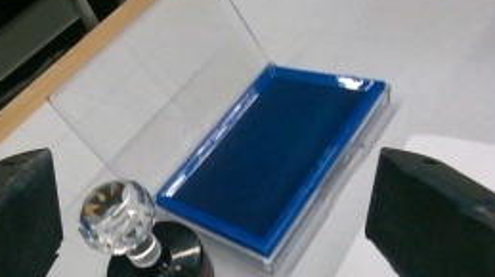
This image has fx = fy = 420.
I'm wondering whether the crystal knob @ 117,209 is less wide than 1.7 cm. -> no
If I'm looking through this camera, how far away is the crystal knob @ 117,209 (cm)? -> The depth is 16.7 cm.
